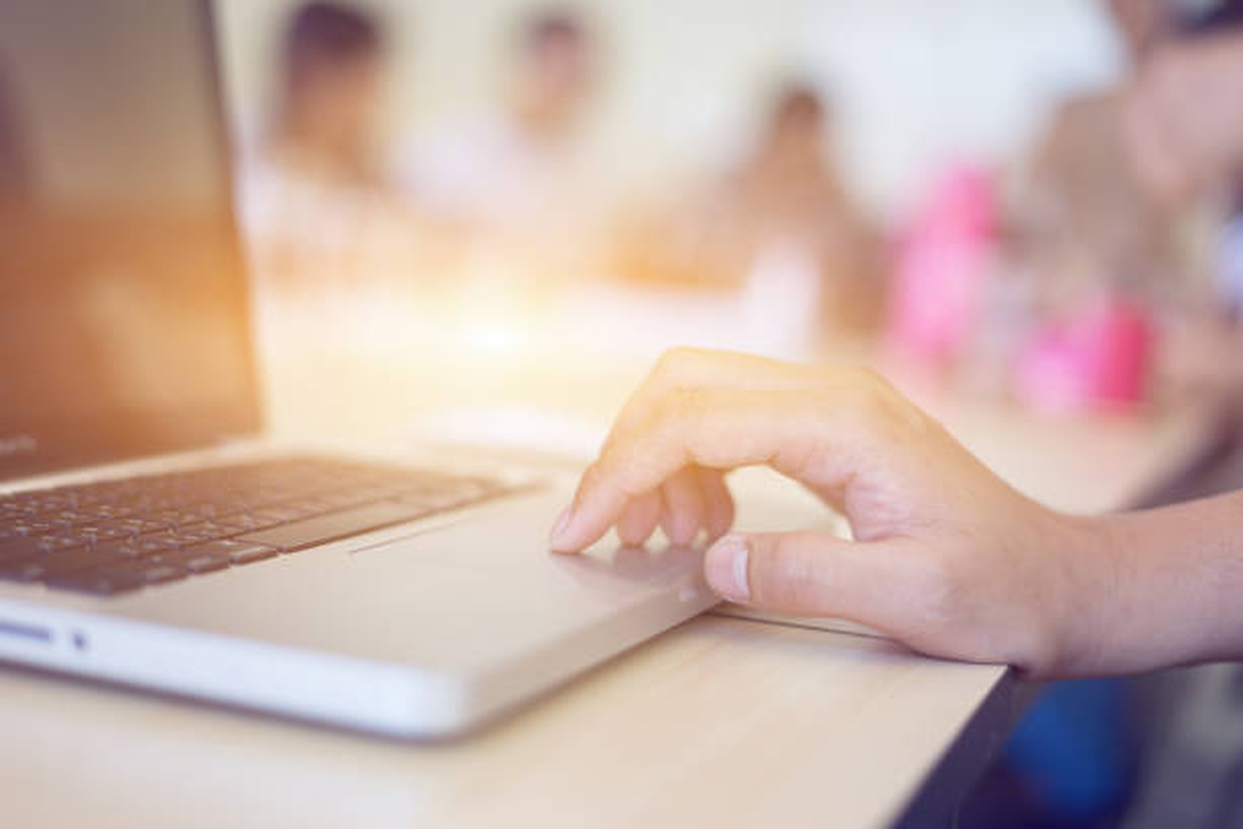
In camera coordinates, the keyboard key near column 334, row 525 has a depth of 57.5 cm.
